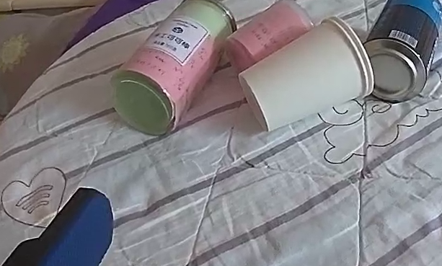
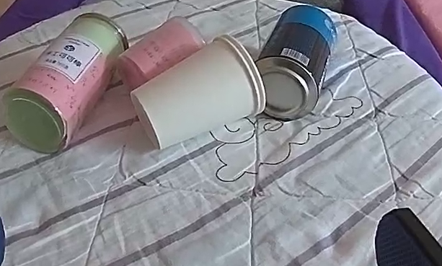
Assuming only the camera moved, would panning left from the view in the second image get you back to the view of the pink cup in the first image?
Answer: Yes.
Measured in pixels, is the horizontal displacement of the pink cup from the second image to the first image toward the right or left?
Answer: Right.
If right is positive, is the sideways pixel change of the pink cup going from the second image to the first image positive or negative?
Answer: Positive.
